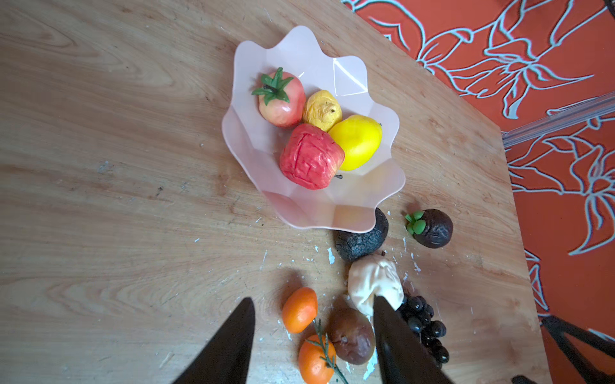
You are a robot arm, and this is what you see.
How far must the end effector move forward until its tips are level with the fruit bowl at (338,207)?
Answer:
0.180 metres
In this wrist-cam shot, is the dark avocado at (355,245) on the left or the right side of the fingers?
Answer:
Right
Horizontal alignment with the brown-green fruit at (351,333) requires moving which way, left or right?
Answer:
Right
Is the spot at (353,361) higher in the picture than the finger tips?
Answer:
No
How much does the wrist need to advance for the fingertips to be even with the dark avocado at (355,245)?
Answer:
0.148 metres
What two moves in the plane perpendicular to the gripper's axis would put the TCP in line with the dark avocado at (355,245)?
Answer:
Right 0.057 metres and down 0.098 metres
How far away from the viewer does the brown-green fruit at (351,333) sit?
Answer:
0.236 metres
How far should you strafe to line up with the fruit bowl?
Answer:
Right 0.037 metres
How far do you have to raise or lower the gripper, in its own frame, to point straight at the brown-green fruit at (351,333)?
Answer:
Down 0.154 metres
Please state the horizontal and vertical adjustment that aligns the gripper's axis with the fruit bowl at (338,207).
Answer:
Right 0.037 metres and down 0.064 metres
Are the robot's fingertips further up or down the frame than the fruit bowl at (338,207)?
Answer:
Down
